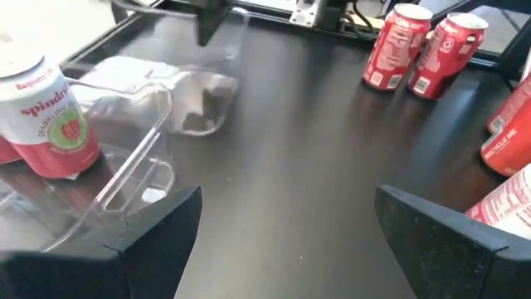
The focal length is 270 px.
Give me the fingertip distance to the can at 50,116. 0.241 m
